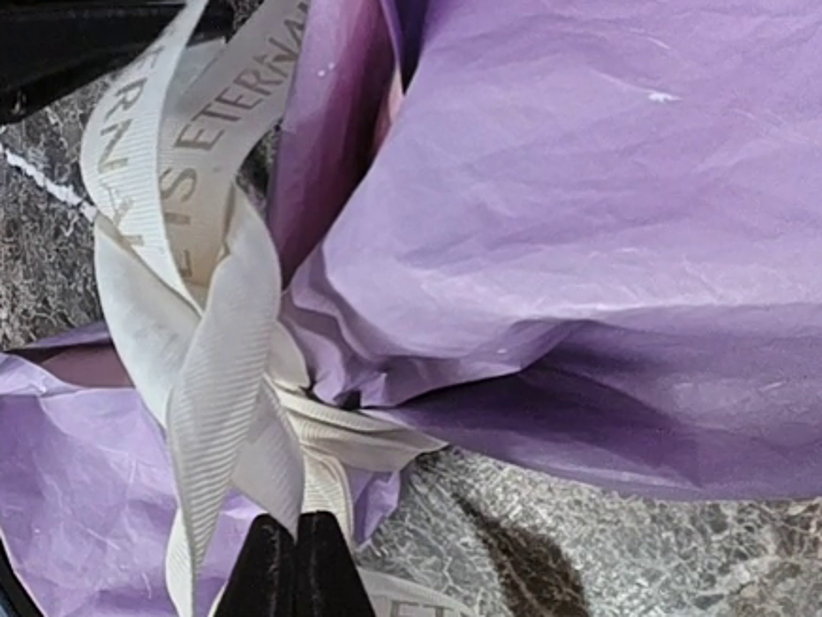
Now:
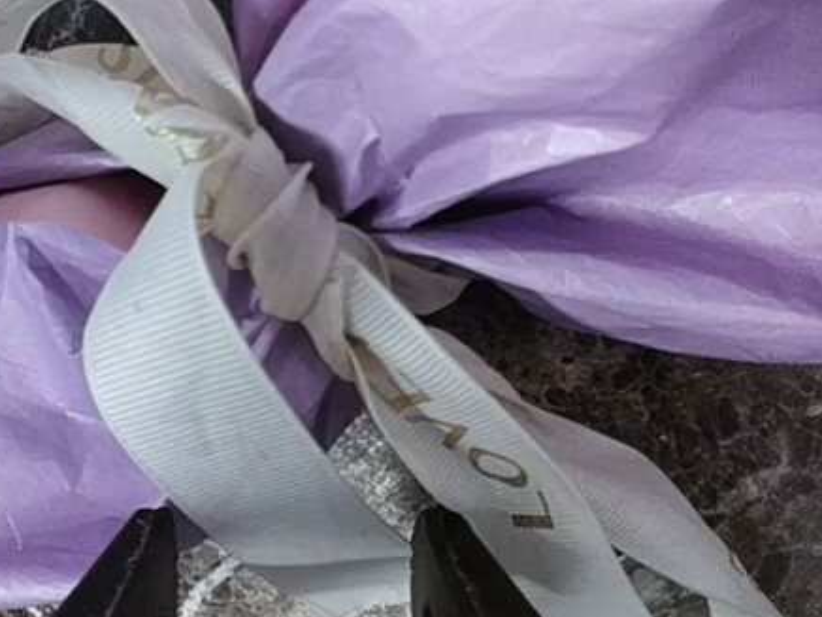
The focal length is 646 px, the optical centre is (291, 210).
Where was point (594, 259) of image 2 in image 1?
[532, 446]
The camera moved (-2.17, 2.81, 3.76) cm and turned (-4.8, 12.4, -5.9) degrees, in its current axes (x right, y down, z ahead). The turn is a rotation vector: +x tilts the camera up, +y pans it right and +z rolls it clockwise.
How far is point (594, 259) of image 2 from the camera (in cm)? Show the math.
Match in image 1: (532, 446)
Lens distortion: too large to triangulate
Depth ≈ 7.1 cm
